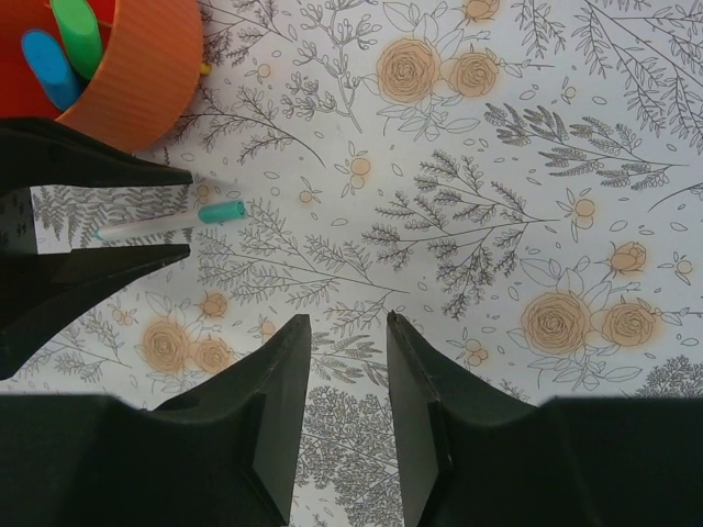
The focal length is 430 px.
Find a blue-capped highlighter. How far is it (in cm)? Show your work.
Position in the image: (47, 60)
Edges: (36, 76), (67, 59)
Span in pixels = √((67 − 36)² + (76 − 59)²) = 35 px
Actual span ≈ 1.5 cm
Distance = focal length × actual span / span in pixels = 430 × 1.5 / 35 = 18.4 cm
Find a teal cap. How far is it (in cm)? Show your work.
Position in the image: (221, 213)
Edges: (198, 216), (245, 208)
Span in pixels = √((245 − 198)² + (216 − 208)²) = 48 px
Actual span ≈ 3.4 cm
Distance = focal length × actual span / span in pixels = 430 × 3.4 / 48 = 30.5 cm
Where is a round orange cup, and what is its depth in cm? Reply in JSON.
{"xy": [140, 90], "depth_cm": 24.2}
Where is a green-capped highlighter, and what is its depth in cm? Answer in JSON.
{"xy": [86, 48], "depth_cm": 20.2}
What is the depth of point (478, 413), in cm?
6.9
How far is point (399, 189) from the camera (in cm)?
27.8
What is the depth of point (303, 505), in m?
0.320
